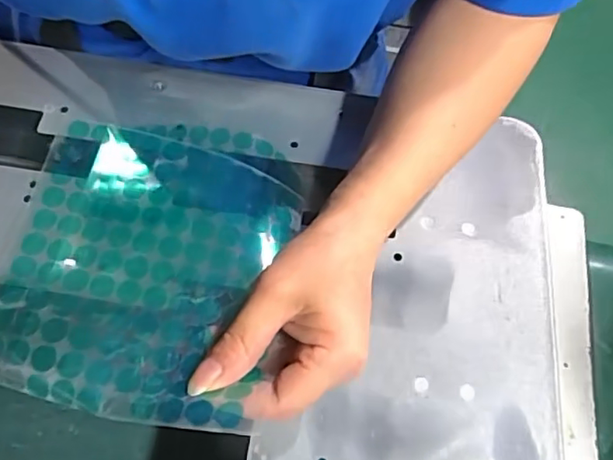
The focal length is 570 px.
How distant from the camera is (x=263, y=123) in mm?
361

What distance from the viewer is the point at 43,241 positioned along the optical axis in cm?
27.1

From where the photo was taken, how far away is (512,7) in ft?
1.004

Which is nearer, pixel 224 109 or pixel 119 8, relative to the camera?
pixel 119 8

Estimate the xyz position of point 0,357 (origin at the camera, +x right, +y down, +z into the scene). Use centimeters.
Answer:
(-13.7, 5.7, 25.0)

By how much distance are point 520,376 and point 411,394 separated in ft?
0.193

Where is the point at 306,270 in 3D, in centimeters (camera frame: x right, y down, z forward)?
(0.0, 1.7, 24.9)

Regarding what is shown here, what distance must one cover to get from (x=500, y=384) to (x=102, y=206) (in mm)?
222

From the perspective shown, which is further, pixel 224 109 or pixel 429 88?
pixel 224 109

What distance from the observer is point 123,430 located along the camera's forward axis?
40.1cm

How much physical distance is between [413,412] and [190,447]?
184mm

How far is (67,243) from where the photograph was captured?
27.2 cm

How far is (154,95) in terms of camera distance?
14.39 inches

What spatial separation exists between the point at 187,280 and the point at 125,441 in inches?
7.66

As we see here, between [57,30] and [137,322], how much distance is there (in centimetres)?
22.5

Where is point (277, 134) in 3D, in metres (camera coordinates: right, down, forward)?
(-0.018, -0.060, 0.360)

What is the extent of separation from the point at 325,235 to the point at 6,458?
29.1 cm

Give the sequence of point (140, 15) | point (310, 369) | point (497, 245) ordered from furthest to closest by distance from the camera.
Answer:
1. point (497, 245)
2. point (140, 15)
3. point (310, 369)

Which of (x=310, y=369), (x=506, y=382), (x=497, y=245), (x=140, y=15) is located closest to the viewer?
(x=310, y=369)

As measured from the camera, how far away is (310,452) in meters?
0.277

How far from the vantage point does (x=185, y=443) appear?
1.312 ft

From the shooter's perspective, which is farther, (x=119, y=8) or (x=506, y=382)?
(x=506, y=382)

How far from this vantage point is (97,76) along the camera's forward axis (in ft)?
1.191
